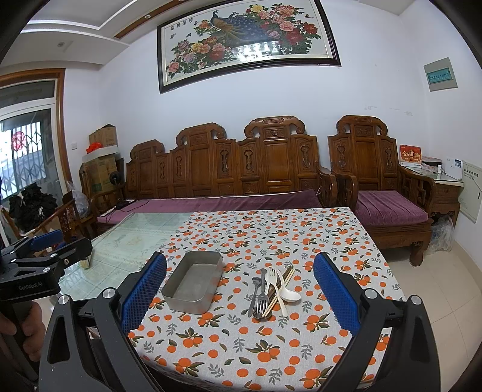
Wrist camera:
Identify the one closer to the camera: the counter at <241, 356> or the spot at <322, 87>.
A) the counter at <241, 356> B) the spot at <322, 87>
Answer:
A
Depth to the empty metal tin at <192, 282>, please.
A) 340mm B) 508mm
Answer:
B
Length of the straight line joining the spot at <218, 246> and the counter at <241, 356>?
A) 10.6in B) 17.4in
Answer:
B
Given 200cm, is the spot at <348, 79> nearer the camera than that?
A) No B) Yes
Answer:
B
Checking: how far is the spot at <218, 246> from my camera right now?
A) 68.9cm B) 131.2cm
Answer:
A
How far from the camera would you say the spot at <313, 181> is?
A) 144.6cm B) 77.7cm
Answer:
A
